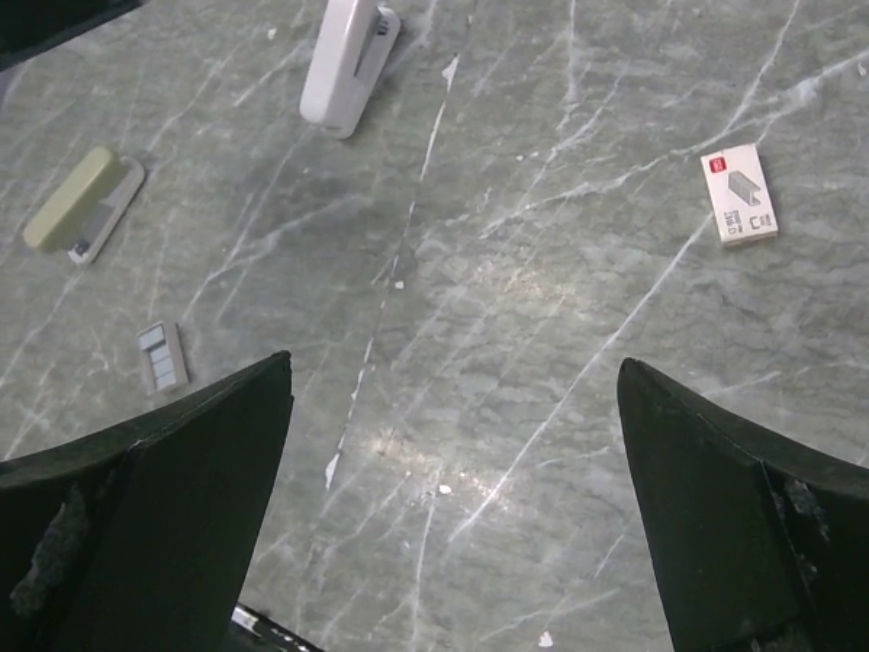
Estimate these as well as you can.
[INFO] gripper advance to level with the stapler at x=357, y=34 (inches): 12.5
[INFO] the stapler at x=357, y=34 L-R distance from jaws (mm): 79 to the left
